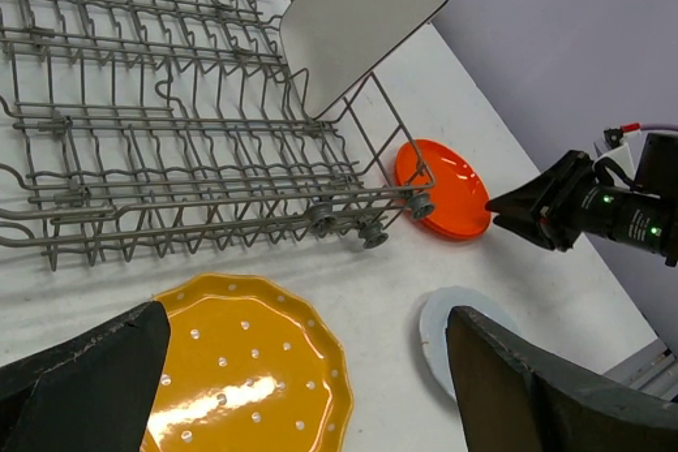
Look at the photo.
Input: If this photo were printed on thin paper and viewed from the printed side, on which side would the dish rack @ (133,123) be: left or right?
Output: left
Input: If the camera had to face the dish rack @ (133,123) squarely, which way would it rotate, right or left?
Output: left
